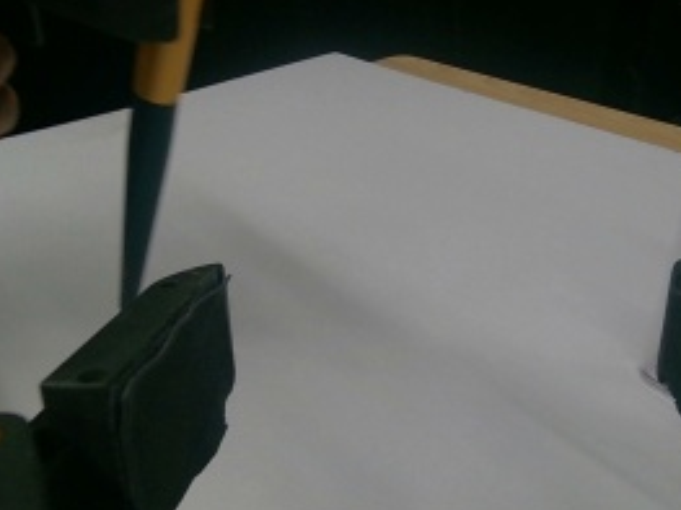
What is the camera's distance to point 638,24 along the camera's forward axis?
1338mm

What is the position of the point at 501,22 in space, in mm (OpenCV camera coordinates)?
(435, -629, 1478)

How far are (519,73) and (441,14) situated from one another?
0.277m

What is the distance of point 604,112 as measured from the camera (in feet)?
1.632

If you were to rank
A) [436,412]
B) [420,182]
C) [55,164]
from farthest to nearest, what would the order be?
[55,164]
[420,182]
[436,412]

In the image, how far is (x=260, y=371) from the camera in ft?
0.795

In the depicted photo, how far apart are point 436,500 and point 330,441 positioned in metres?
0.045

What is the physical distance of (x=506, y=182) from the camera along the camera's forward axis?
0.363m

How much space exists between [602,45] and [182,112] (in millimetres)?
1291

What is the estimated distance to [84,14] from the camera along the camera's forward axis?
142 mm

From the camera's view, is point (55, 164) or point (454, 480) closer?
point (454, 480)

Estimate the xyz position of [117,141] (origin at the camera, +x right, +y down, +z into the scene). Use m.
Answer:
(-0.173, -0.089, 0.461)

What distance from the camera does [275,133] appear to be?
0.457 m

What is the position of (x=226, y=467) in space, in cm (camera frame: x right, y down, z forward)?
(-4.0, 7.6, 20.5)

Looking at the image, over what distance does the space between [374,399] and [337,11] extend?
1.349m

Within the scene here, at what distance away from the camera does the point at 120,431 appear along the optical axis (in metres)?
0.063

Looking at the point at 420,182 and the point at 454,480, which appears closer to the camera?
the point at 454,480

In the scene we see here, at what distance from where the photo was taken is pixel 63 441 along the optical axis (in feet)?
0.210

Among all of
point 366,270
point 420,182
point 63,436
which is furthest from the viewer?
point 420,182

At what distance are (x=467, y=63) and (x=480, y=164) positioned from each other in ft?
4.231

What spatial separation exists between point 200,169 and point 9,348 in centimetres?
18.1

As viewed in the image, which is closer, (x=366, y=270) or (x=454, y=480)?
(x=454, y=480)

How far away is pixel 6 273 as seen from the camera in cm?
32.0
